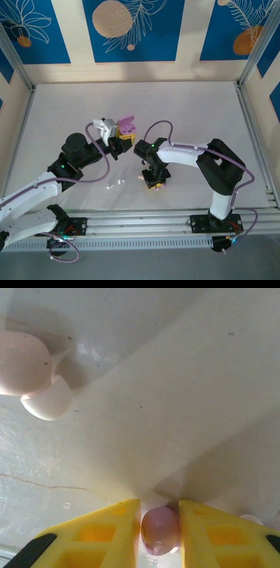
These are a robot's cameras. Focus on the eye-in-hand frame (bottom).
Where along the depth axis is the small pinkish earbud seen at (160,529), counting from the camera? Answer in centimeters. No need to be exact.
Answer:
8 centimeters
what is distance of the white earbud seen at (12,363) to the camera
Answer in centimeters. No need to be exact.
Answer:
5 centimeters
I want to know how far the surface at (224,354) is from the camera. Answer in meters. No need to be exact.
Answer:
0.05 meters
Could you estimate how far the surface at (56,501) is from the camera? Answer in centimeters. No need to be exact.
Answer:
11 centimeters
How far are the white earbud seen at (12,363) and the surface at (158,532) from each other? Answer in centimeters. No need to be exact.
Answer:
7 centimeters
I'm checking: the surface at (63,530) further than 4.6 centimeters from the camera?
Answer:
yes
